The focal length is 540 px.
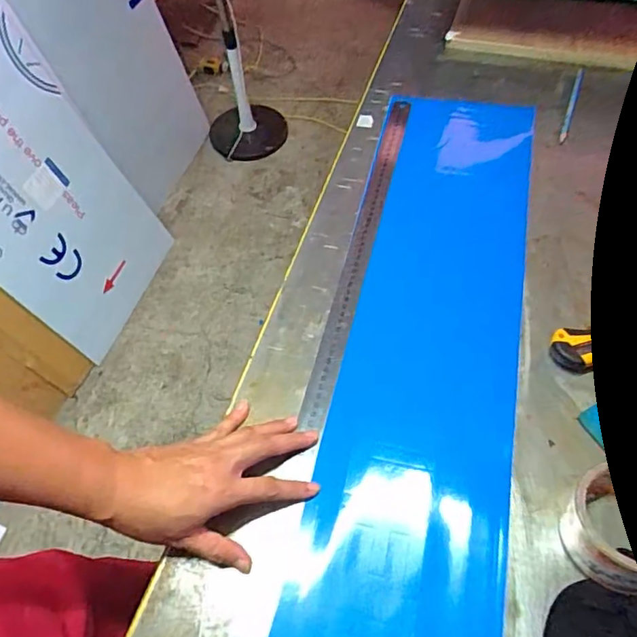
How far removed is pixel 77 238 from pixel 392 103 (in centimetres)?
93.4

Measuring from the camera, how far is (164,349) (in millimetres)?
1453

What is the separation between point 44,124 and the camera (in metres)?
1.307

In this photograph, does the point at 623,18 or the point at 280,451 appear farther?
the point at 623,18

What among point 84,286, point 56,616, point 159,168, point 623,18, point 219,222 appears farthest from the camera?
point 159,168

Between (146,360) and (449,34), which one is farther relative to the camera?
(146,360)

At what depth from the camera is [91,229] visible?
1.404 meters

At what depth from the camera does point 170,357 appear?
4.719 ft

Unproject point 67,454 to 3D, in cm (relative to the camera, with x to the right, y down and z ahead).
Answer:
(-18.2, 9.9, 39.3)

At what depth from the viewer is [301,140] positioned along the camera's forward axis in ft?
6.068

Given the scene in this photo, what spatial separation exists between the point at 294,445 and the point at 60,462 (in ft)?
0.638

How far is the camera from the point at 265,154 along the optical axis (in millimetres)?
1845

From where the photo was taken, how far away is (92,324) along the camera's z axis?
1.383m

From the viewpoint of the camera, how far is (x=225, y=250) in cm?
161.9

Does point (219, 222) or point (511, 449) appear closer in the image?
point (511, 449)

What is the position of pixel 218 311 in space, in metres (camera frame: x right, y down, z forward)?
(-0.277, -0.020, 1.495)

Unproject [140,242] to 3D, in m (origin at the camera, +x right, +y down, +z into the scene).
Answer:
(-0.500, -0.213, 1.524)

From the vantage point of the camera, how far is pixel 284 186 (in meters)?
1.762

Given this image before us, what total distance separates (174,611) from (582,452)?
0.375m

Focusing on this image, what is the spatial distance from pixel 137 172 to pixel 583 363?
182.0 cm

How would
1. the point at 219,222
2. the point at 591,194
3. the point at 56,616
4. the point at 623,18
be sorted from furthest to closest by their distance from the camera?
the point at 219,222 > the point at 623,18 > the point at 591,194 > the point at 56,616

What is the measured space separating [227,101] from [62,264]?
1.070m

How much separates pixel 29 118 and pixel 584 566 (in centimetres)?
141.4
